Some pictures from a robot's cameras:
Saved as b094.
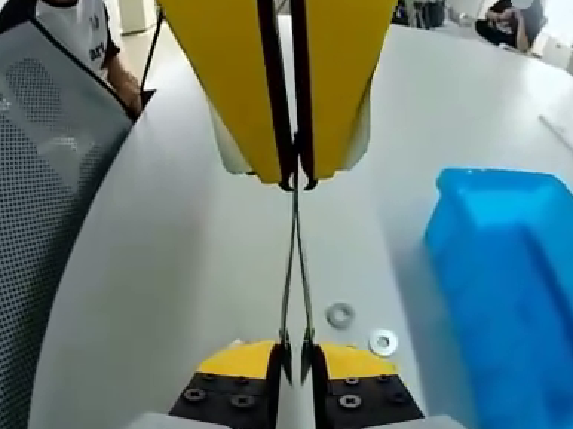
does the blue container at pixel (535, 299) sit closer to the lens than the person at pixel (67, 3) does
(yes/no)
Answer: Yes
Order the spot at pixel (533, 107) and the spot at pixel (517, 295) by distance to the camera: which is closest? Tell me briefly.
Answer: That's the spot at pixel (517, 295).
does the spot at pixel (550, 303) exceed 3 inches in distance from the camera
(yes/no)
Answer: Yes
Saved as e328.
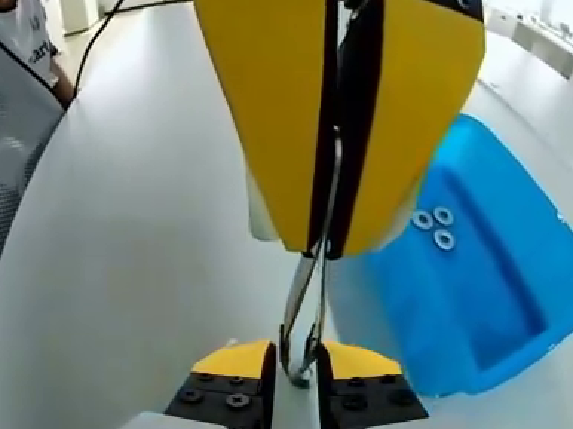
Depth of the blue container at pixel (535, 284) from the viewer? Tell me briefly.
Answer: That's 6.0 inches.
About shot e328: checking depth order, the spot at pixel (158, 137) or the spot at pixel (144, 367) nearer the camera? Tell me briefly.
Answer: That's the spot at pixel (144, 367).
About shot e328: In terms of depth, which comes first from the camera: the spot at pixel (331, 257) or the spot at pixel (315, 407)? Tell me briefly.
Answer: Pretty sure it's the spot at pixel (331, 257).
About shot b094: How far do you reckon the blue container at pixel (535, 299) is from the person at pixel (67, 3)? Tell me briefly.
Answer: approx 37.5 inches
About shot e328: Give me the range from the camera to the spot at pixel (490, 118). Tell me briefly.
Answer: 12.4 inches from the camera.
